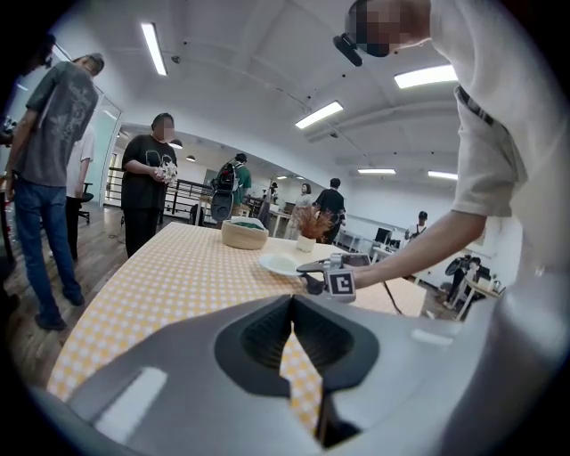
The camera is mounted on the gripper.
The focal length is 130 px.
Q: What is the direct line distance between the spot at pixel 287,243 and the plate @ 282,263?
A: 39.7 cm
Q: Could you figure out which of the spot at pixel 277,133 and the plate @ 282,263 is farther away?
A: the spot at pixel 277,133
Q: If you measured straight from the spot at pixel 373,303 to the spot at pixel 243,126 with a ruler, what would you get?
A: 406.4 cm
